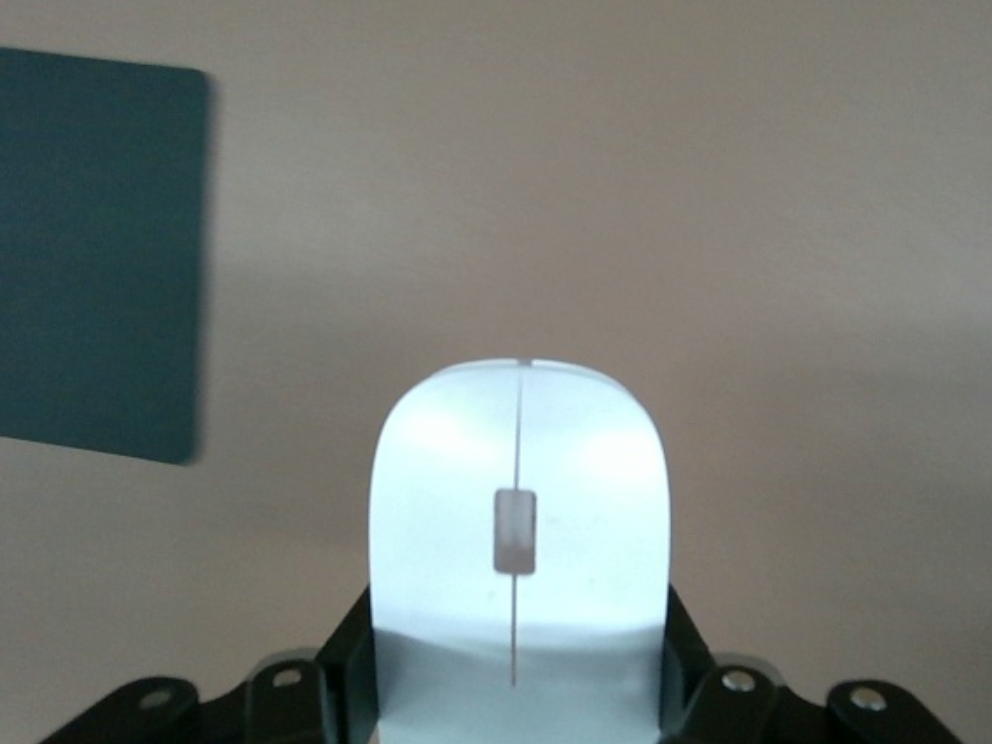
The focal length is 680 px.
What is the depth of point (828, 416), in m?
0.34
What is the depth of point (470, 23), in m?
0.33
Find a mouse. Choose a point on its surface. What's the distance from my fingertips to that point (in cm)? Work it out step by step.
Where the fingertips would meet: pixel (521, 635), depth ≈ 16.4 cm
Mouse: pixel (521, 502), depth ≈ 12.3 cm
Ahead = object depth − fingertip depth = 12.3 − 16.4 = -4.1 cm
Right of the fingertips ≈ 0.3 cm
Down from the fingertips ≈ -4.0 cm
Distance = √(ahead² + right² + down²) = √((-4.1)² + 0.3² + (-4.0)²) = 5.7 cm
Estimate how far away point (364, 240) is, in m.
0.35
